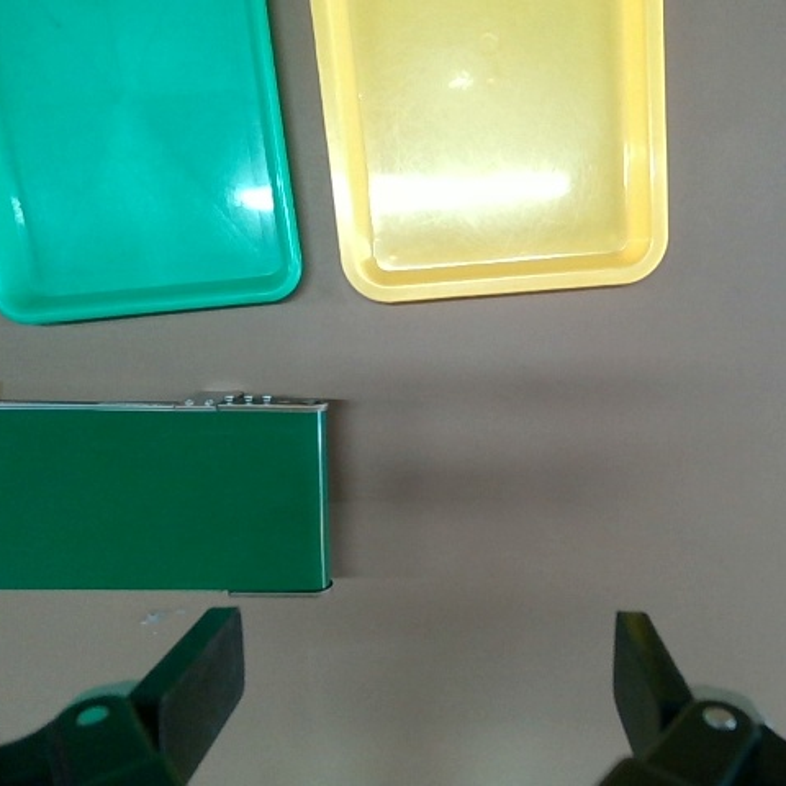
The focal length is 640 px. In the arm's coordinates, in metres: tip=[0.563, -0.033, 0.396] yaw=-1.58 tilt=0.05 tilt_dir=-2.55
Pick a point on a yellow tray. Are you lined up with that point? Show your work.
Yellow tray: at (496, 126)
Going straight down, the gripper lands at: (446, 391)
Gap right in the picture ~ 0.045 m
Gap up in the picture ~ 0.218 m
Picture right, in the arm's axes = (cos(yaw), sin(yaw)) = (cos(-1.58), sin(-1.58)) = (-0.009, -1.000)
Picture up, in the arm's axes = (-sin(yaw), cos(yaw)) = (1.000, -0.009)
Move = gap right * picture right + gap up * picture up = 0.045 * (-0.009, -1.000) + 0.218 * (1.000, -0.009) = (0.218, -0.047) m
New position = tip + move = (0.563, -0.033) + (0.218, -0.047) = (0.781, -0.080) m
Distance to move = sqrt(0.218**2 + (-0.047)**2) = 0.223 m
Lined up (within 0.02 m)? 0.223 >= 0.02, so no
